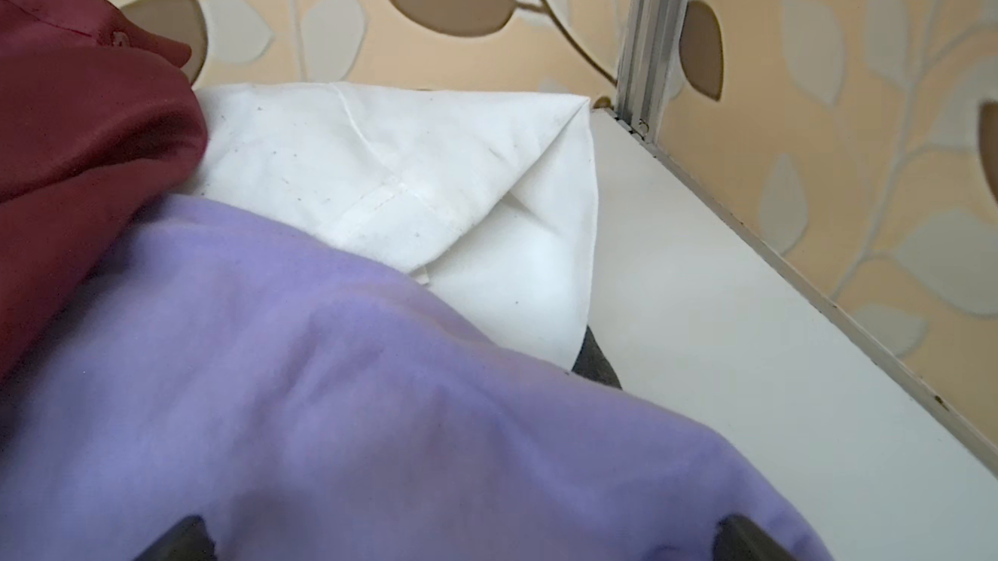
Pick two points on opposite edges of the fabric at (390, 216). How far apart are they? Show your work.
Physical size ≈ 14.2 cm
Edges: (218, 201), (595, 234)
Apparent size = √((595 − 218)² + (234 − 201)²) = 378 px
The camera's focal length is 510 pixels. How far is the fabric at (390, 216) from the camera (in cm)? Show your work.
Depth = focal length × physical size / apparent size = 510 × 14.2 / 378 = 19.2 cm
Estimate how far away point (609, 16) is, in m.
0.466
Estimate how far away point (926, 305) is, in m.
0.291
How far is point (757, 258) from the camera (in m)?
0.314
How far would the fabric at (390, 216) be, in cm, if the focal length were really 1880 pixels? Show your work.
Depth = focal length × physical size / apparent size = 1880 × 14.2 / 378 = 70.6 cm
